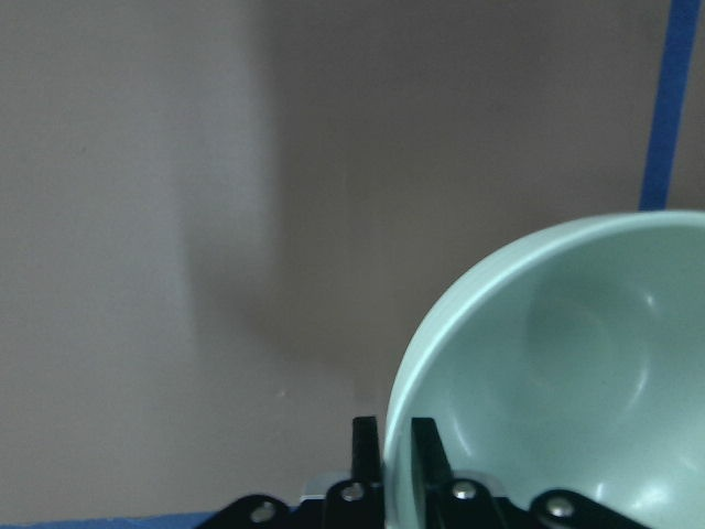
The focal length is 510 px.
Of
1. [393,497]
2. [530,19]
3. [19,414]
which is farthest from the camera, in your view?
[19,414]

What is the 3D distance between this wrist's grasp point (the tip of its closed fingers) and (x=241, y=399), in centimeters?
5.9

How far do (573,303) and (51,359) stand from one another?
0.18 metres

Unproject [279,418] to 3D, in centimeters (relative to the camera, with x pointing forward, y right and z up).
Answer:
(18.6, -2.8, -5.5)

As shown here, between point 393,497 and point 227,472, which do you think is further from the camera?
point 227,472

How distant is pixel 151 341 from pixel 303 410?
0.192 feet

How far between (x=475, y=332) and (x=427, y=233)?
37 millimetres

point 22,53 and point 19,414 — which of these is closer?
point 22,53

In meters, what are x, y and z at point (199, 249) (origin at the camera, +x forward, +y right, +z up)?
(0.166, -0.051, 0.006)

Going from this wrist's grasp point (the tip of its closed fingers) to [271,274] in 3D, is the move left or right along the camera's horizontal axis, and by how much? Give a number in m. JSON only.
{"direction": "left", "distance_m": 0.041}

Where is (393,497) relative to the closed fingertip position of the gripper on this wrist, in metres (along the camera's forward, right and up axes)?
(-0.024, -0.002, -0.004)

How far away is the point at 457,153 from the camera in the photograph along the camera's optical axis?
16.6 centimetres

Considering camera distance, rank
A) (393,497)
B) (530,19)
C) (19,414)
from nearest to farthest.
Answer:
(393,497) → (530,19) → (19,414)

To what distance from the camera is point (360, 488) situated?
0.373ft

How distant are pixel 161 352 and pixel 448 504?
11.1 cm

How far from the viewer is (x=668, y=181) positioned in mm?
176

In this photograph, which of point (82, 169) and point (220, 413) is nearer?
point (82, 169)

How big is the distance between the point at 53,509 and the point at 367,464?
0.448ft

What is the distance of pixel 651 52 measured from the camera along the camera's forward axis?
162 millimetres

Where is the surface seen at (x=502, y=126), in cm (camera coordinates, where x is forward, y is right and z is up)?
(16.4, 4.7, 4.5)

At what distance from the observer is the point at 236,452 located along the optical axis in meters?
0.19

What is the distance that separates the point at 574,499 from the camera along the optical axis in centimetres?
10.6

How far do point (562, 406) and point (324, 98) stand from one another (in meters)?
0.14

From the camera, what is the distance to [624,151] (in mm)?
171

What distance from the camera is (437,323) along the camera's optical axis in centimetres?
15.5

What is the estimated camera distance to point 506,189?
0.559 ft

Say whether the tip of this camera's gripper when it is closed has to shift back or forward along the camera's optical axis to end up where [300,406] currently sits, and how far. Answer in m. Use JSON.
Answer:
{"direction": "forward", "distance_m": 0.025}
